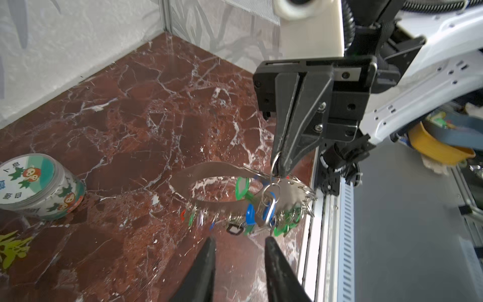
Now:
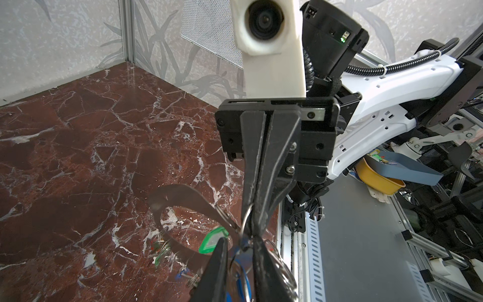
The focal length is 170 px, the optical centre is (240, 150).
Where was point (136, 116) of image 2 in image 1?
[178, 85]
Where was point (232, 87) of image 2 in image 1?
[267, 48]
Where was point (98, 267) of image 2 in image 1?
[161, 206]
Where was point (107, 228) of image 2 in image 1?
[165, 178]
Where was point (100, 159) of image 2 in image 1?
[153, 123]
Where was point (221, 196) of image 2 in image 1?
[255, 158]
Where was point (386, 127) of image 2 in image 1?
[455, 82]
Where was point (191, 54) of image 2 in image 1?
[225, 15]
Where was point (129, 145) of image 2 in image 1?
[174, 111]
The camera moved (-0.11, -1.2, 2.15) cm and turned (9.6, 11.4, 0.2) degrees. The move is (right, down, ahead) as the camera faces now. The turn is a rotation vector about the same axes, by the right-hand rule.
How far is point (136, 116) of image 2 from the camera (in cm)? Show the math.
In image 1: (178, 85)
Lens distortion: small
Corrected for the turn = (178, 85) rotated by (-9.6, -11.4, -0.2) degrees = (140, 112)
Shift in x = 140 - 136 = 4 px, too small to triangulate
Depth ≈ 51.4 cm
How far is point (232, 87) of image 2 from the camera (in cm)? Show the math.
In image 1: (267, 48)
Lens distortion: small, but non-square pixels can throw off triangulation
Depth ≈ 71.2 cm
